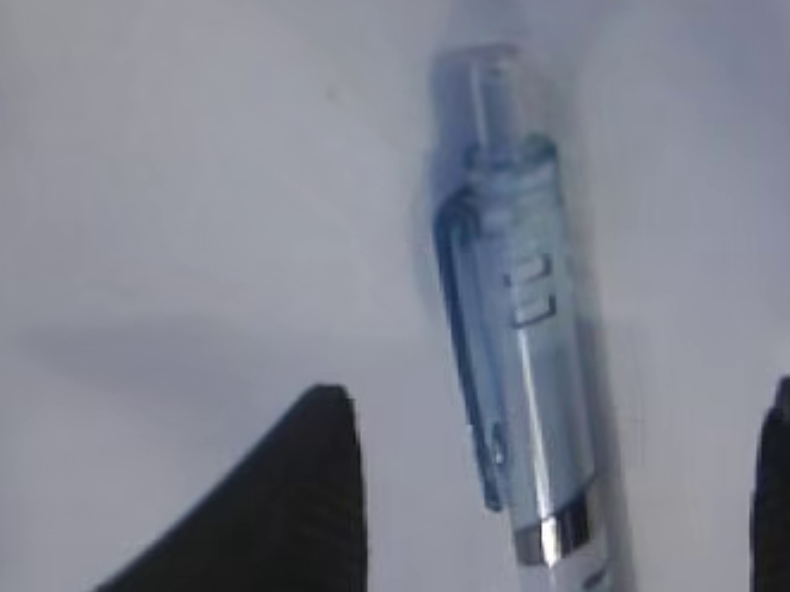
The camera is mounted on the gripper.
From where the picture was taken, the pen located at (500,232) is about 129 mm away.
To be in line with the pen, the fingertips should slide 5 mm left.
